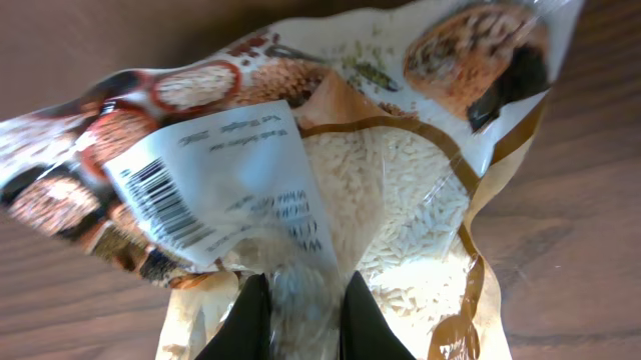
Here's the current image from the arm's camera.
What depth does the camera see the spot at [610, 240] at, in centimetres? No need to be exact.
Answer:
About 13 centimetres.
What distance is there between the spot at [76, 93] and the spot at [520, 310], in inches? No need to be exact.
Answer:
About 8 inches.
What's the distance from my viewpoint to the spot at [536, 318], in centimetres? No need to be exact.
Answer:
About 13 centimetres.
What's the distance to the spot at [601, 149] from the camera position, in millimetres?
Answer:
About 123 millimetres.
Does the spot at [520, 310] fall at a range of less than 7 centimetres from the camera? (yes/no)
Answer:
No.
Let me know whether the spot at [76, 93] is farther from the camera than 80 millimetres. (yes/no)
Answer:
Yes.
